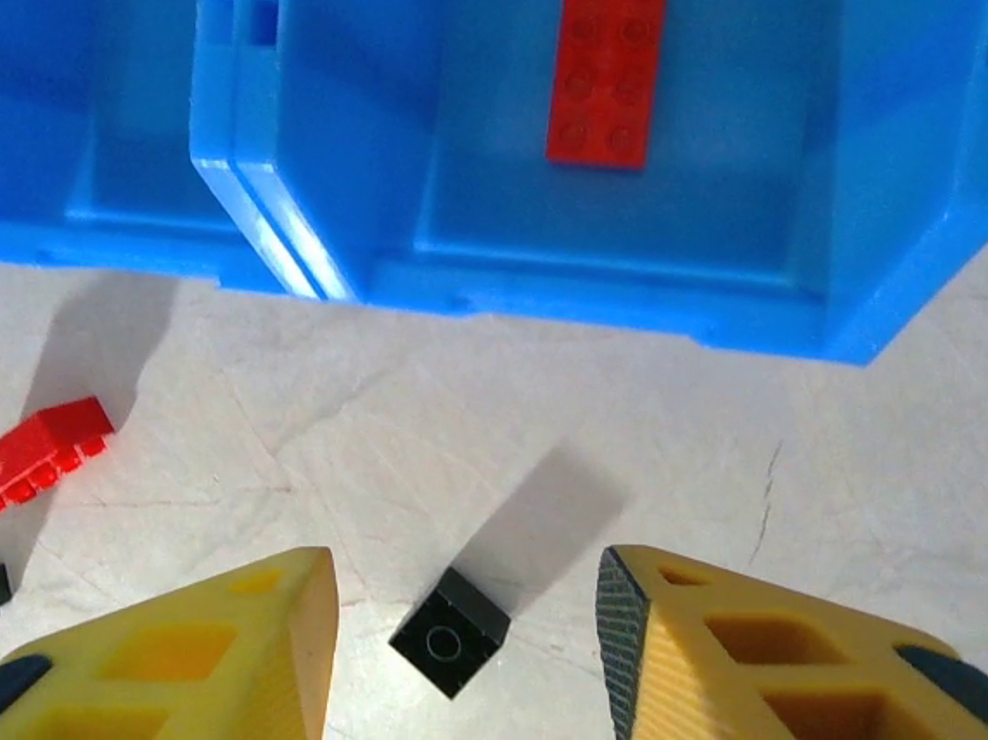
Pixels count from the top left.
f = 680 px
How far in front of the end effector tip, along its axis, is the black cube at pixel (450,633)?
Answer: around 0.106 m
